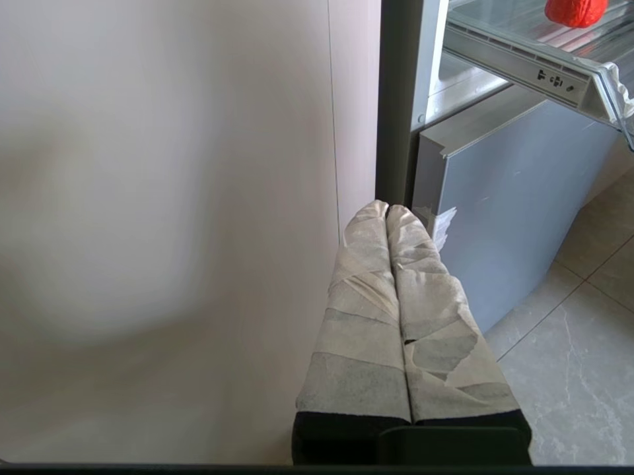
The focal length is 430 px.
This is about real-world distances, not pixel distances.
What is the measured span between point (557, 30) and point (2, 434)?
32.94 inches

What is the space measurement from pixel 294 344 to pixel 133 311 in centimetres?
32.0

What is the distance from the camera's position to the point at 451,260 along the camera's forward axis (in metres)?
0.699

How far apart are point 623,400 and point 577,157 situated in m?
0.696

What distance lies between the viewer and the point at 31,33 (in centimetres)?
28.0

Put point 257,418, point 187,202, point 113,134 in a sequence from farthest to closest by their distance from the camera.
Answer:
point 257,418 → point 187,202 → point 113,134

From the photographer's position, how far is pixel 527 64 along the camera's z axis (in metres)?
0.449

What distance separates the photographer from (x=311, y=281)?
0.645 meters

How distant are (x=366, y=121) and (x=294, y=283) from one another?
24.6 cm

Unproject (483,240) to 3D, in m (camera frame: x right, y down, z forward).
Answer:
(0.286, 0.004, 0.732)

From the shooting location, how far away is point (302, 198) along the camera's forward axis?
1.711ft

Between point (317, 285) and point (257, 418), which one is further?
point (257, 418)

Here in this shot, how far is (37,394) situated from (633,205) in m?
1.804

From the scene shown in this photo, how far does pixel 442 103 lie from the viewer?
1.797 feet

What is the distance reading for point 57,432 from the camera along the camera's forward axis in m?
0.510

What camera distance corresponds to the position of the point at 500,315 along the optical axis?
1.149 meters

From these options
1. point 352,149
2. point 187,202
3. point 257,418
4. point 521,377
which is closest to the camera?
point 187,202

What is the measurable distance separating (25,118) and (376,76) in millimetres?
328

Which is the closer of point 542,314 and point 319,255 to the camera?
point 319,255

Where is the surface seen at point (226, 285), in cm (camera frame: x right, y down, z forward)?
(-11.0, 5.8, 53.4)

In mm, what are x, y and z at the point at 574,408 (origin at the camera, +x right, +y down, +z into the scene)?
(656, 435, 1055)

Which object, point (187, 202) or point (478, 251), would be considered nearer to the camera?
point (187, 202)

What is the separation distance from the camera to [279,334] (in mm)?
677
